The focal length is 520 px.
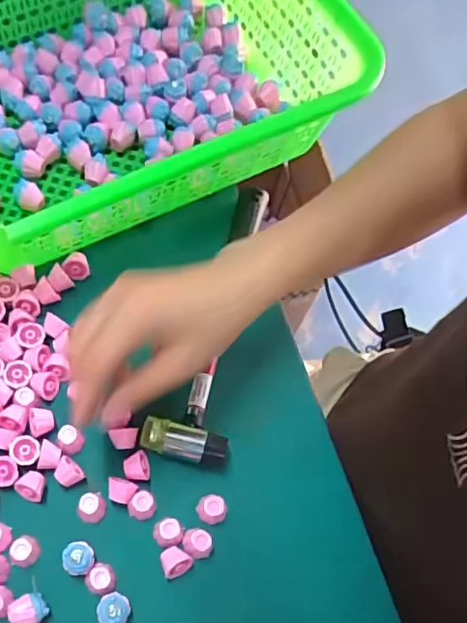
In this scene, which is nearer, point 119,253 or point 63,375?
point 63,375

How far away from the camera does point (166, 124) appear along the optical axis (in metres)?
0.51

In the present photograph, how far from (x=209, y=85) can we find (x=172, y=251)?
160mm

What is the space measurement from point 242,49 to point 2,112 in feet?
0.75

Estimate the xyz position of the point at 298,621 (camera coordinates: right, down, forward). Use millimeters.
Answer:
(44, 207, 320)

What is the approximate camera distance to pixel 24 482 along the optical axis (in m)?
0.32

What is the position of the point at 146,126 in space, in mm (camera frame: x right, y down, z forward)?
(-81, -148, 491)

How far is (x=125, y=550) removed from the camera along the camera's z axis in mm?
322

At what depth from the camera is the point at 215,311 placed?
0.30m

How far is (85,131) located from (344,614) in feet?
1.41

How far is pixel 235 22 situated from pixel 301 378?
36.2 cm

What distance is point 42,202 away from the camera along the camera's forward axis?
17.31 inches

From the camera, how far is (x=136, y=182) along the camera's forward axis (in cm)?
37.1

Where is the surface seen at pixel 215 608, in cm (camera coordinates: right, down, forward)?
(-1.1, 19.9, 31.5)

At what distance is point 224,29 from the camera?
0.57m

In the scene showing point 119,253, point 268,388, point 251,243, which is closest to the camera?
point 251,243

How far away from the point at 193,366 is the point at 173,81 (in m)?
0.32

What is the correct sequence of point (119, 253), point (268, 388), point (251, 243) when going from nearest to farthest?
1. point (251, 243)
2. point (268, 388)
3. point (119, 253)

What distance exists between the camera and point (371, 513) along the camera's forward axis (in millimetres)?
391

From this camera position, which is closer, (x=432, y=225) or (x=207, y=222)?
(x=432, y=225)

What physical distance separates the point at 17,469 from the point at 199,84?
372mm

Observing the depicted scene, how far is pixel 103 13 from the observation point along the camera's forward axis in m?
0.53
